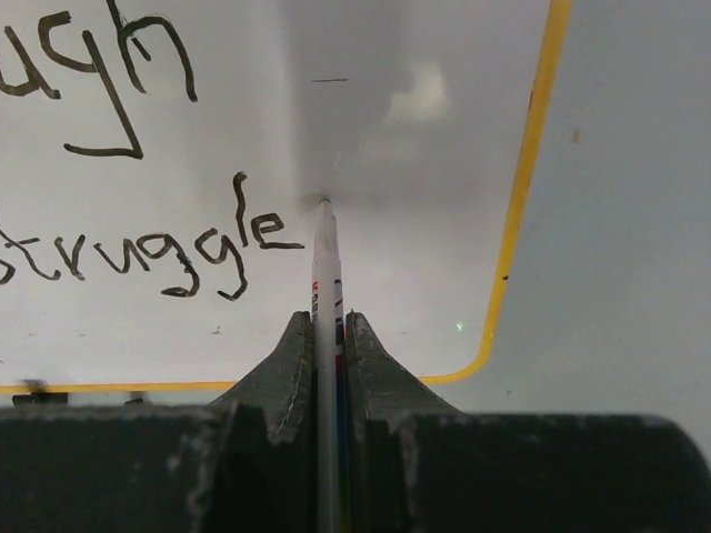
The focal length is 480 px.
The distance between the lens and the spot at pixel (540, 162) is 29cm.
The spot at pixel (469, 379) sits 29cm from the camera.
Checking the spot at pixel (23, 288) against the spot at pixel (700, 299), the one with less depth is the spot at pixel (23, 288).
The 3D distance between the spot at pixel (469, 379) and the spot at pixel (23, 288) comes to 24cm.
